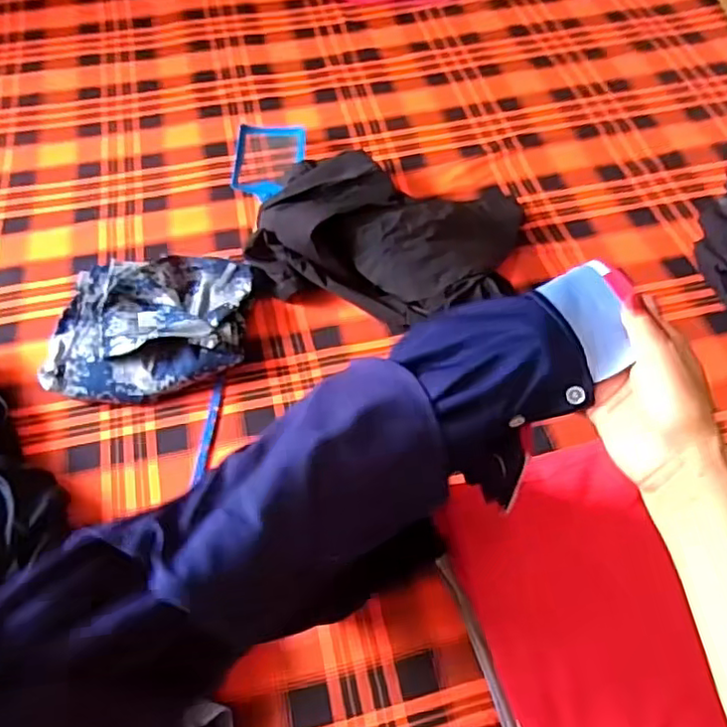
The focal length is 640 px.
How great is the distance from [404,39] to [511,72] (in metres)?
0.243

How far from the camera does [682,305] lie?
0.977 metres

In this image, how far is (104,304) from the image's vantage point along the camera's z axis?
0.932 meters

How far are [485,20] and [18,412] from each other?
122.4 cm

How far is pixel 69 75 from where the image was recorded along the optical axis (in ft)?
4.289

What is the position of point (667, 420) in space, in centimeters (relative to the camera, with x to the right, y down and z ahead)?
(17.6, 3.3, 37.0)

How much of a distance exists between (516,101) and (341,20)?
1.500ft

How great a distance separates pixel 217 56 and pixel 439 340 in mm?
1157

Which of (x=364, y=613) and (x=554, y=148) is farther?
(x=554, y=148)

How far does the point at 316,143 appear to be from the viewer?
3.924ft

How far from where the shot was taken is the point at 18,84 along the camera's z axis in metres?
1.288

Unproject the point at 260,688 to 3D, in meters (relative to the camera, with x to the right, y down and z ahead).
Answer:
(-0.111, 0.352, 0.690)

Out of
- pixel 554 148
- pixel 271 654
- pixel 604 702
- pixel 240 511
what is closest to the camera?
pixel 240 511

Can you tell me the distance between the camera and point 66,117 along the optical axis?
1242 mm

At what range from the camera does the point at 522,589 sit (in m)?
0.711

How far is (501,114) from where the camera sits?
4.067 feet

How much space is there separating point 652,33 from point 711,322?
75.8 cm

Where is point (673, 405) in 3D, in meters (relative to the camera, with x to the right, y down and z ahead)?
(0.179, 0.024, 0.368)

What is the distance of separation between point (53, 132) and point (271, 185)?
0.457 m

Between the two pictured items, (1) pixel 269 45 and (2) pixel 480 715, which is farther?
(1) pixel 269 45

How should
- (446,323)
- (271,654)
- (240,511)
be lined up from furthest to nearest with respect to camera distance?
1. (271,654)
2. (446,323)
3. (240,511)

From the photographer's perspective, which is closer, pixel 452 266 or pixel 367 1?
pixel 452 266

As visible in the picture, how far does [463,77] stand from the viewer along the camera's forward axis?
1.305 meters
